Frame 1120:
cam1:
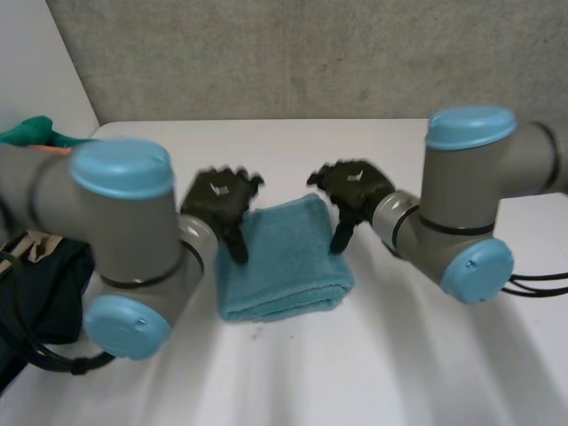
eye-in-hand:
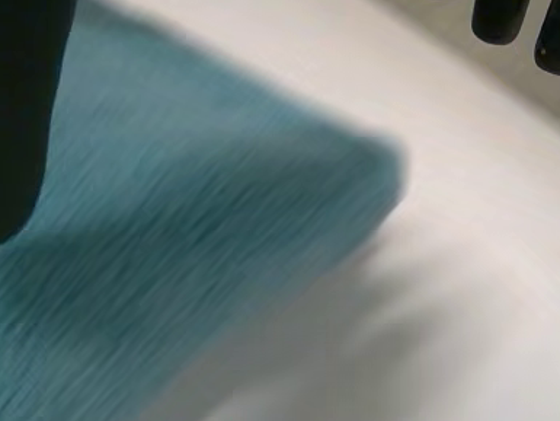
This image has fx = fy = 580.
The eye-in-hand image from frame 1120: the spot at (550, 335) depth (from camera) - 300 millimetres
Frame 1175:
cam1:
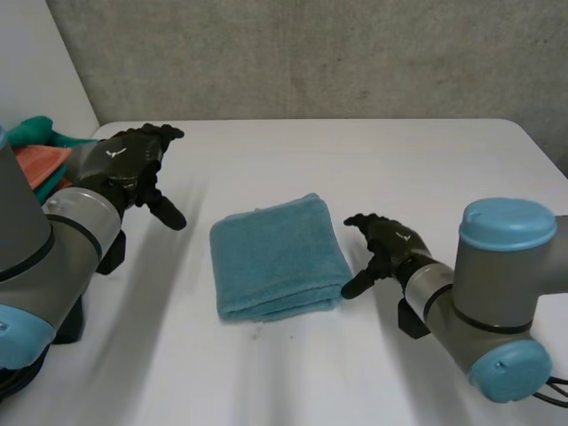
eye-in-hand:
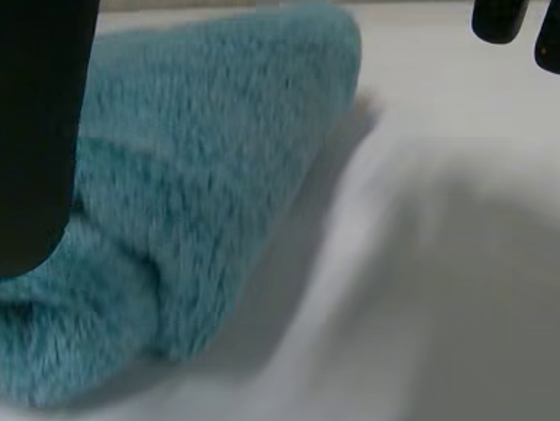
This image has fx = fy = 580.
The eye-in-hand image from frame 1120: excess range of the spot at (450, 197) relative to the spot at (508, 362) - 84 millimetres
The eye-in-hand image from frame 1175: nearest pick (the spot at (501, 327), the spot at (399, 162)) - the spot at (501, 327)
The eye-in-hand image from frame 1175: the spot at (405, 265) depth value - 315 millimetres
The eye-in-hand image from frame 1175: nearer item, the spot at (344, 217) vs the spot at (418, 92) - the spot at (344, 217)
